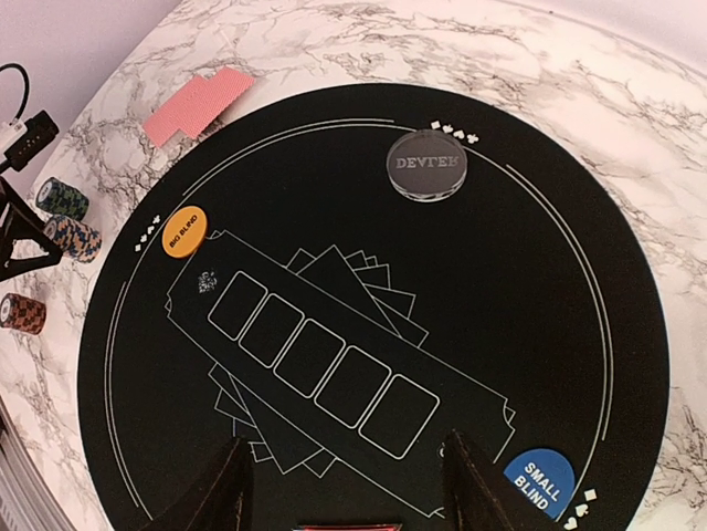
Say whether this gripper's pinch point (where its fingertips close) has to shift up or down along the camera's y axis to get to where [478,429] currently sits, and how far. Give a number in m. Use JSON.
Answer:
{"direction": "down", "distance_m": 0.048}

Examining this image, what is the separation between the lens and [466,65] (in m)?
0.309

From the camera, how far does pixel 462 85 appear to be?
11.85 inches

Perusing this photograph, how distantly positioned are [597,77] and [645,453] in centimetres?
31.2

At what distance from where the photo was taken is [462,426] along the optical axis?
0.208 meters

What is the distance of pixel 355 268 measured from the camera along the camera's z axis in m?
0.263

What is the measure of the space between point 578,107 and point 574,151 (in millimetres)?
50

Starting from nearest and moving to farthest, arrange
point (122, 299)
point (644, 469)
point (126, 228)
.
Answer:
point (644, 469), point (122, 299), point (126, 228)

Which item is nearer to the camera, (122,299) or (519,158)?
(519,158)

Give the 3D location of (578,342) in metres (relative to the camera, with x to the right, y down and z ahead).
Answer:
(0.147, 0.050, 0.206)

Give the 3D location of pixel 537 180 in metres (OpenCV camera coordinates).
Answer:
(0.141, -0.060, 0.251)

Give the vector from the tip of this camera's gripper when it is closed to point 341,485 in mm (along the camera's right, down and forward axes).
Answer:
(-3, 87, 119)

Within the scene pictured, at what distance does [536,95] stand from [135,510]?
486mm

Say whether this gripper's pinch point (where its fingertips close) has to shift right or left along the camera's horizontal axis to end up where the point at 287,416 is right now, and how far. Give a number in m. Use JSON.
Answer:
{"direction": "left", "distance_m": 0.039}

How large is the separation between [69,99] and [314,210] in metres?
0.538

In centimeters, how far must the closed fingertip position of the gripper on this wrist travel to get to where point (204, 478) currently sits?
4.0

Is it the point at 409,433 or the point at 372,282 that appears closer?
the point at 409,433

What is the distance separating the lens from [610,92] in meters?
0.262

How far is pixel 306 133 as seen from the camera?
32.1 centimetres

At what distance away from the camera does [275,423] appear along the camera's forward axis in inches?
9.35

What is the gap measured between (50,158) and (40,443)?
42.7cm

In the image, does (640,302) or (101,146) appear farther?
(101,146)

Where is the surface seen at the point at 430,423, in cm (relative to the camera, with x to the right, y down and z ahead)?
(5.2, 9.7, 21.4)

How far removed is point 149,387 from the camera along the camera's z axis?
0.271 metres

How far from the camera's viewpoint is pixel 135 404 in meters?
0.270

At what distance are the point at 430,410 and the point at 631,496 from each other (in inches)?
5.89

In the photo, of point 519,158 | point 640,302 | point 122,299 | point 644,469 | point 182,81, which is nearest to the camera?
point 644,469
